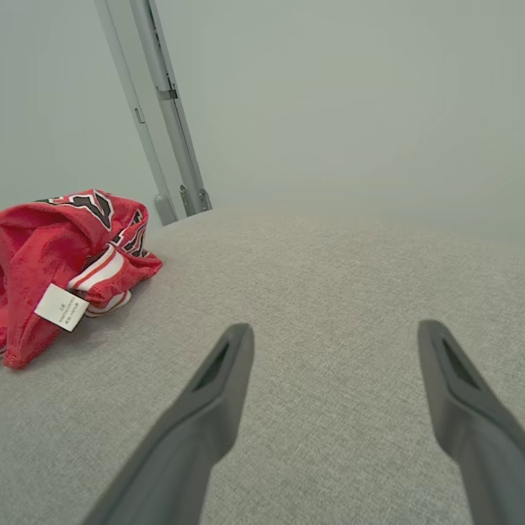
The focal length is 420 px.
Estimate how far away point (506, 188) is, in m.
0.67
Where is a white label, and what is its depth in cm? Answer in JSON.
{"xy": [60, 306], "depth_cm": 32.3}
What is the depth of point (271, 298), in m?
0.36
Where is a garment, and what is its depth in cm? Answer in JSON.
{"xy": [63, 241], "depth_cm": 34.1}
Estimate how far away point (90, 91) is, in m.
0.94
